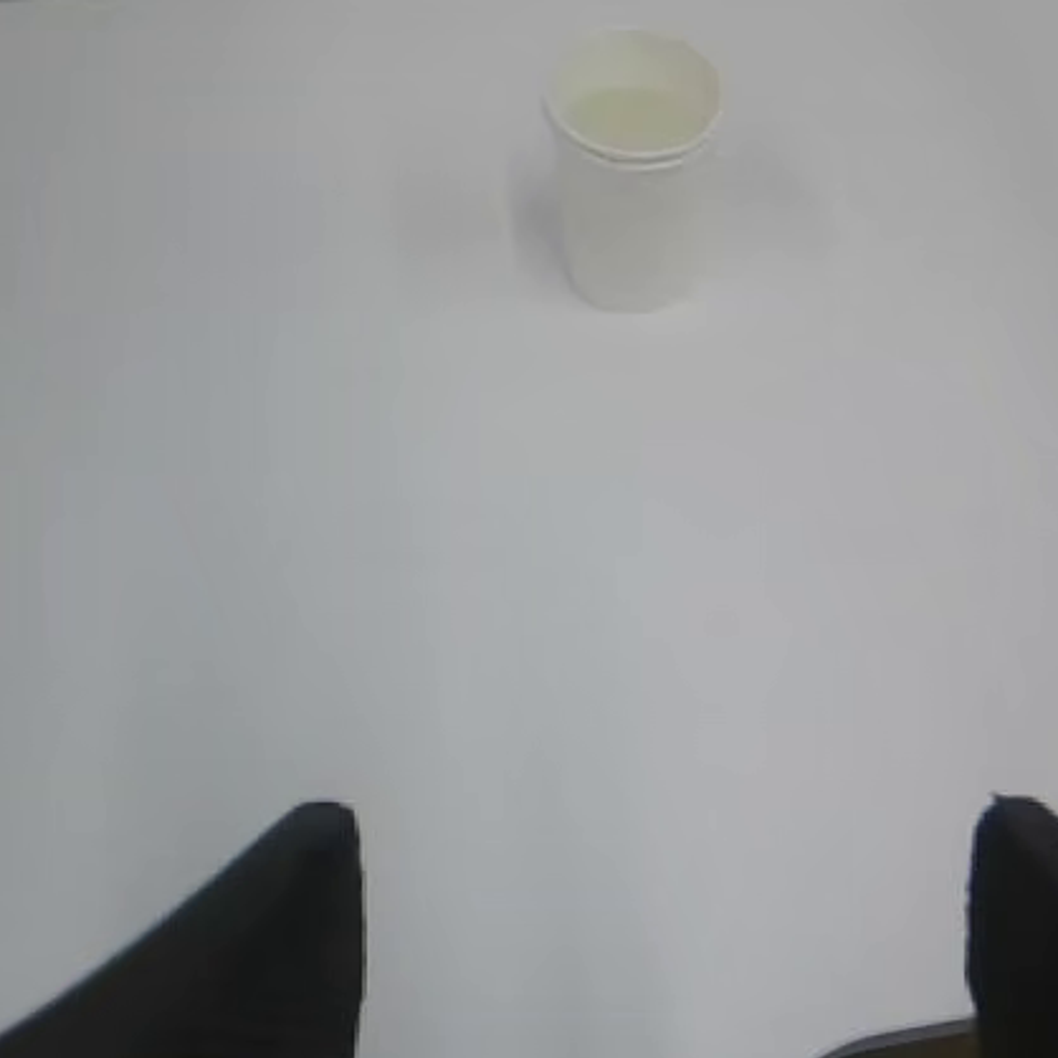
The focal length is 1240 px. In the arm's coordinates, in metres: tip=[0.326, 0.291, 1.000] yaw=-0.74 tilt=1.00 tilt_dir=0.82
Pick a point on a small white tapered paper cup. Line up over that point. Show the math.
Small white tapered paper cup: at (636, 168)
Going straight down, the gripper lands: below the picture
Offset right in the picture: about -0.004 m
Offset up in the picture: about 0.319 m
Picture right, in the arm's axes = (cos(yaw), sin(yaw)) = (cos(-0.74), sin(-0.74)) = (0.738, -0.674)
Picture up, in the arm's axes = (-sin(yaw), cos(yaw)) = (0.674, 0.738)
Move = offset right * picture right + offset up * picture up = -0.004 * (0.738, -0.674) + 0.319 * (0.674, 0.738) = (0.212, 0.238) m
Target = tip + move = (0.326, 0.291) + (0.212, 0.238) = (0.538, 0.529) m
Length of the move = sqrt(0.212^2 + 0.238^2) = 0.319 m
Lined up to begin with (within 0.02 m)? 0.319 >= 0.02, so no
